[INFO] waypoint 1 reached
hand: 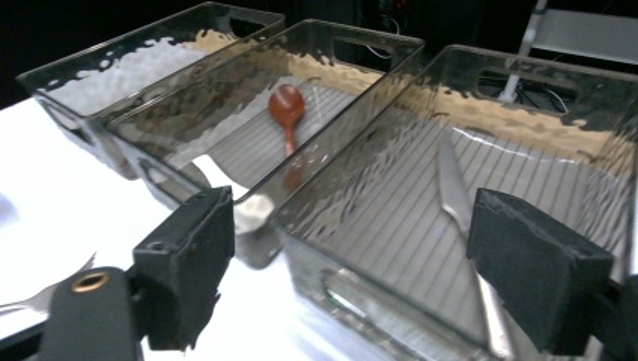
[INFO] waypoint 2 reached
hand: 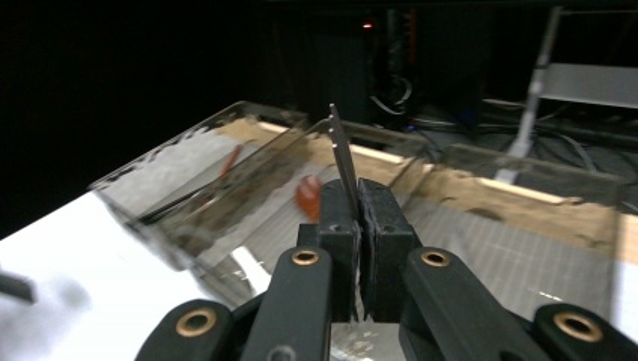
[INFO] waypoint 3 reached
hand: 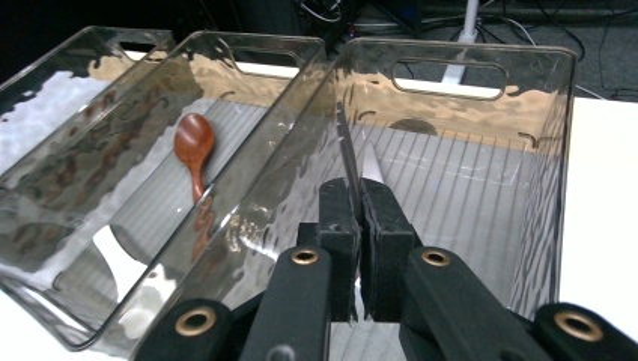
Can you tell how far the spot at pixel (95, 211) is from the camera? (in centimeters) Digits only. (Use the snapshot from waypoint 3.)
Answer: 29.3
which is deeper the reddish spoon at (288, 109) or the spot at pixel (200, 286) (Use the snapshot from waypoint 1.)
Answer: reddish spoon at (288, 109)
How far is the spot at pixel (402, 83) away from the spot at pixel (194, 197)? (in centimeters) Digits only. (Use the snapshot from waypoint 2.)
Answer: 157.6
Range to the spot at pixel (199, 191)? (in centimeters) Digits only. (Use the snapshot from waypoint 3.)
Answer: 28.1
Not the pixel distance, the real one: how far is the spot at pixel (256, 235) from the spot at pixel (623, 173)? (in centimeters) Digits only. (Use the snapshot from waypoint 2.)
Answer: 158.2
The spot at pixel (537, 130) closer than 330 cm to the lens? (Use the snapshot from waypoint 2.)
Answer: yes
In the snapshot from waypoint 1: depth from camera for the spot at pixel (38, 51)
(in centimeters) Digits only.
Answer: 71.2
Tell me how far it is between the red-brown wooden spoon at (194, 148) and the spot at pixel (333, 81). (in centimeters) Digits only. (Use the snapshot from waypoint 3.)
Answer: 15.0
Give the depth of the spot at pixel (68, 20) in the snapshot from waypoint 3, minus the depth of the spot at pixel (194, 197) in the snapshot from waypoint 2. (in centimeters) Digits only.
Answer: 51.5
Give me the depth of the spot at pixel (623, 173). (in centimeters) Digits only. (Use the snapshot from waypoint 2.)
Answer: 130.2
